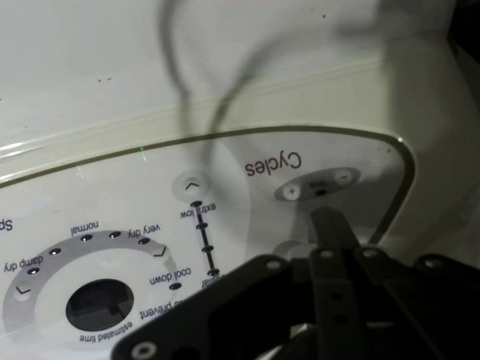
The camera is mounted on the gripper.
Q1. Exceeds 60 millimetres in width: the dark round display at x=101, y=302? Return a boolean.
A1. false

